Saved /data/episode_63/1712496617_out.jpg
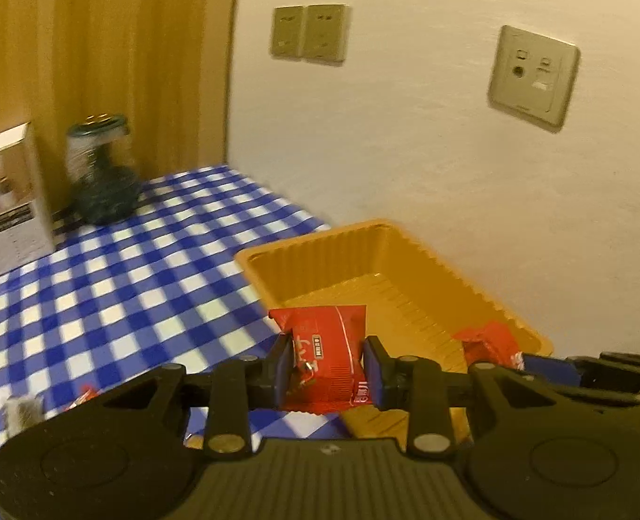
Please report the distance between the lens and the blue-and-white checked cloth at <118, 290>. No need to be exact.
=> ~38 cm
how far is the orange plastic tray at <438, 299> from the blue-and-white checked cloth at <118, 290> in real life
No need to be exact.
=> ~39 cm
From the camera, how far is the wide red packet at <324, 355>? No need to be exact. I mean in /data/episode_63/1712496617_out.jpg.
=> ~14 cm
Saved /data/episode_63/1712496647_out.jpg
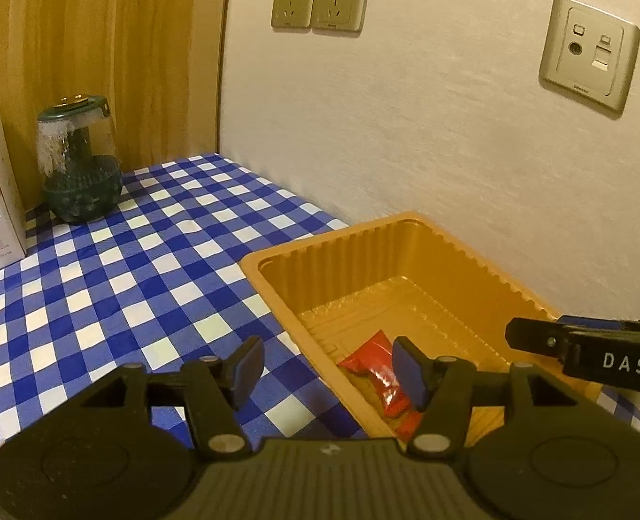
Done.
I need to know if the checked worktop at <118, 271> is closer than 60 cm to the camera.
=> yes
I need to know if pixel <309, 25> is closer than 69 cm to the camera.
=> yes
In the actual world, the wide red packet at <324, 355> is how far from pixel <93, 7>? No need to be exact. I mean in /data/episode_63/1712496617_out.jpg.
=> ~63 cm
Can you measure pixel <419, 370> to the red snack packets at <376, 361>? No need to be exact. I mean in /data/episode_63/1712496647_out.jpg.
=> ~16 cm
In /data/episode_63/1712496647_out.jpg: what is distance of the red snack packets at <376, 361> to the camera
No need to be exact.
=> ~26 cm
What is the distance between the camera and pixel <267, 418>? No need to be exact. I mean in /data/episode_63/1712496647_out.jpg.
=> ~24 cm
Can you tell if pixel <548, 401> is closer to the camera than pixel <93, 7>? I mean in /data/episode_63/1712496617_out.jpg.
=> yes
